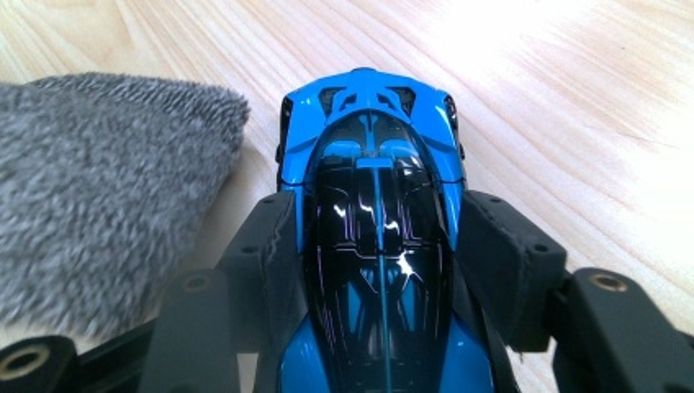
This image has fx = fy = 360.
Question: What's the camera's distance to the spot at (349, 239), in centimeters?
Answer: It's 8.7 centimeters away.

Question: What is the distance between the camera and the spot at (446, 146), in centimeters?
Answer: It's 11.2 centimeters away.

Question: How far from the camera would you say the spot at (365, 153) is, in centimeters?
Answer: Its depth is about 10.5 centimeters.

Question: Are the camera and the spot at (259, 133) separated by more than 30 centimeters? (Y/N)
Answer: N

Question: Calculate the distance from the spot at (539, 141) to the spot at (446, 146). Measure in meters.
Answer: Around 0.069 meters, point to point.

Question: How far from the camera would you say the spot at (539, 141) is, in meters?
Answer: Somewhere near 0.155 meters.

